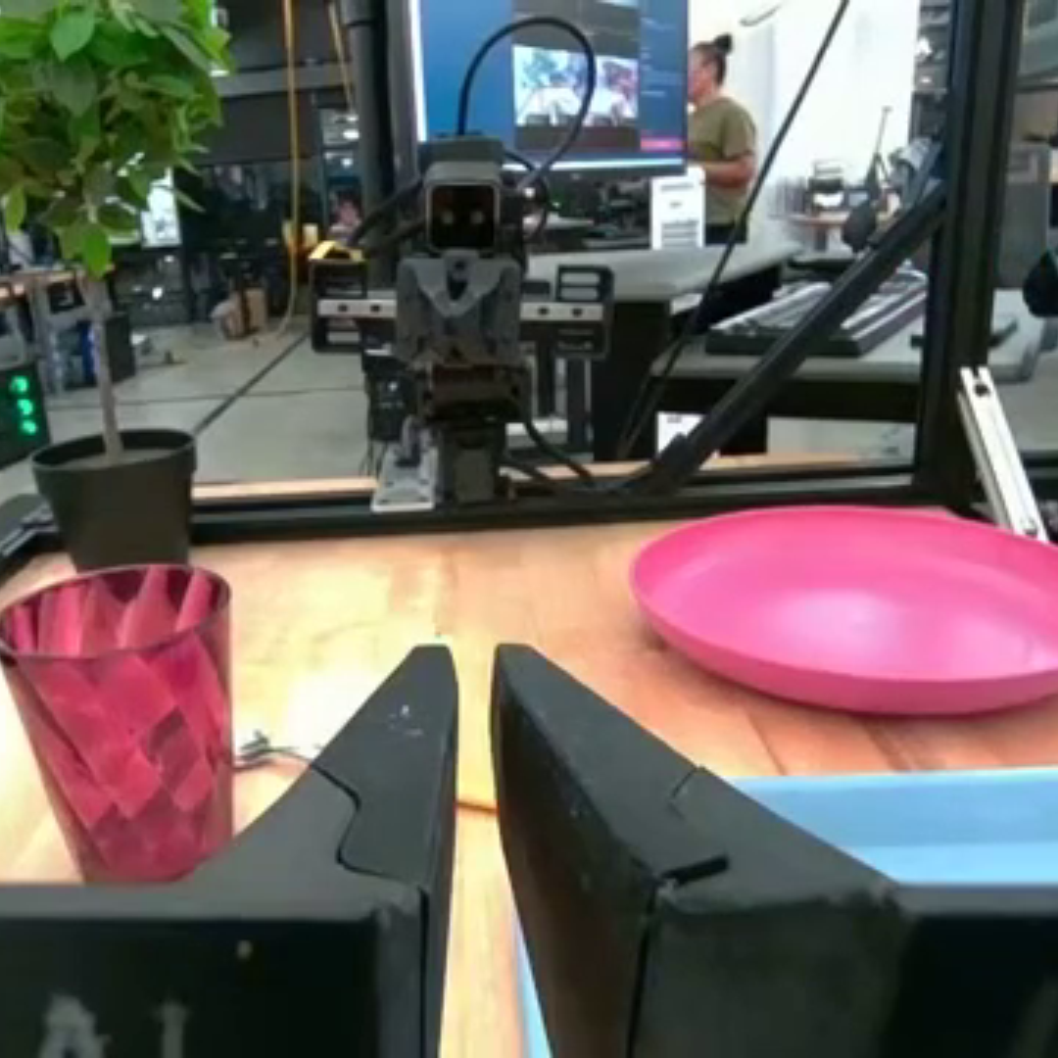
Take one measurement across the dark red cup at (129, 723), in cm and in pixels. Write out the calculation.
True size ≈ 7.3 cm
Opposite edges: (25, 727), (230, 720)
Size in pixels = √((230 - 25)² + (727 - 720)²) = 205 px
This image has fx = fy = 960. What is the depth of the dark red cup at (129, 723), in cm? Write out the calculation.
Distance = focal length · true size / size in pixels = 960 · 7.3 / 205 = 34.2 cm
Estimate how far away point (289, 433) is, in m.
4.57
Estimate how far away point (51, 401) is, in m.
5.67
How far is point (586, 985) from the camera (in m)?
0.07
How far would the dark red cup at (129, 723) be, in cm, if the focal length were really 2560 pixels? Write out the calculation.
Distance = focal length · true size / size in pixels = 2560 · 7.3 / 205 = 91.2 cm
